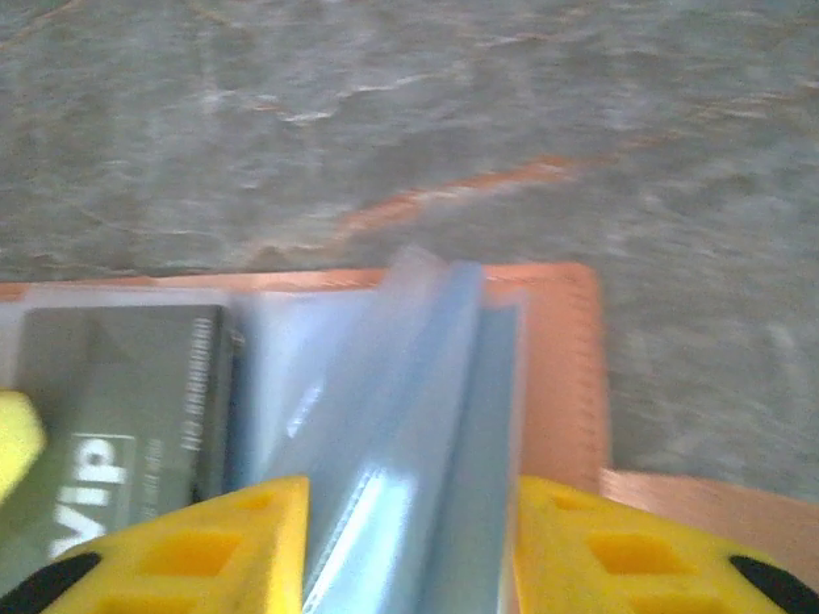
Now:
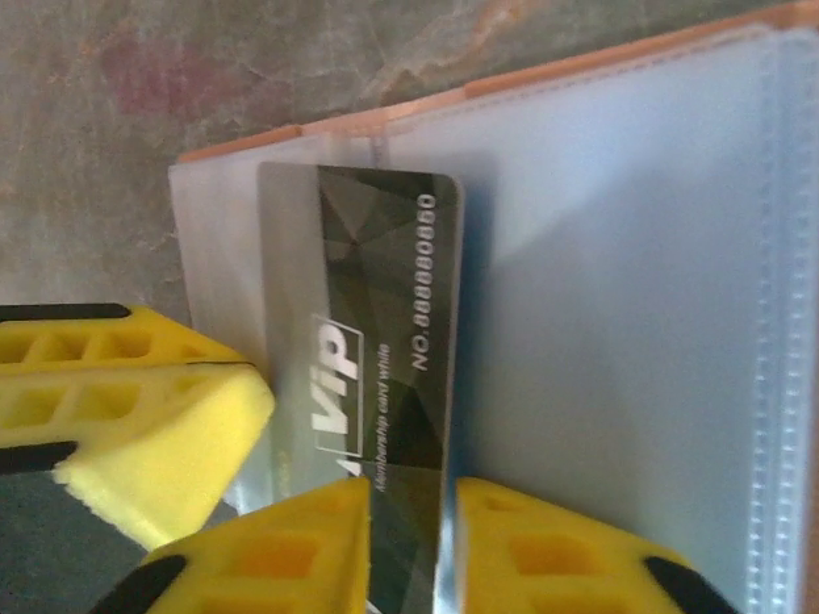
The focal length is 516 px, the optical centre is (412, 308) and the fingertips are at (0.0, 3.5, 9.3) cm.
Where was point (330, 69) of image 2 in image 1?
[188, 231]
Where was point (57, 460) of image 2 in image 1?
out of view
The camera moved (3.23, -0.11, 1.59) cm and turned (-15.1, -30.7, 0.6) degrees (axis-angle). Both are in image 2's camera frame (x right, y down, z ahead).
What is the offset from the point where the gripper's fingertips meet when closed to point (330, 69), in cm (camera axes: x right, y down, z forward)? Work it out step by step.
Match in image 1: (188, 231)
Lens distortion: small
Without the rotation = (188, 231) rotated by (15.1, 30.7, -0.6) degrees = (472, 93)
Parallax in x = 472 - 330 = 142 px
Pixels from centre = 472 - 412 = 60 px
Depth = (focal length * move right - pixels from centre * move ahead) / parallax = (516 * 3.23 - 60 * 1.59) / 142 = (1666.68 - 95.4) / 142 = 1571.28 / 142 = 11.1 cm
Right of the camera = (x - centre x) * depth / focal length = (330 - 412) * 11.1 / 516 = -1.8 cm
Down from the camera = (y - centre y) * depth / focal length = (69 - 308) * 11.1 / 516 = -5.1 cm
From the fingertips = (right, down, depth) - fingertips = (-1.8, -5.1, 11.1) - (0.0, 3.5, 9.3) = (-1.8, -8.6, 1.8) cm
Would closing now pinch that exact spot? no
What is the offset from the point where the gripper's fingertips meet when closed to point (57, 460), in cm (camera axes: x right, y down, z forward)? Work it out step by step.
Match in image 1: out of view, so can't triangulate
Estimated depth: about 8.5 cm
Right of the camera = (x - centre x) * depth / focal length = (57 - 412) * 8.5 / 516 = -5.8 cm
Down from the camera = (y - centre y) * depth / focal length = (460 - 308) * 8.5 / 516 = 2.5 cm
From the fingertips = (right, down, depth) - fingertips = (-5.8, 2.5, 8.5) - (0.0, 3.5, 9.3) = (-5.8, -1.0, -0.8) cm
Would closing now pinch that exact spot? no
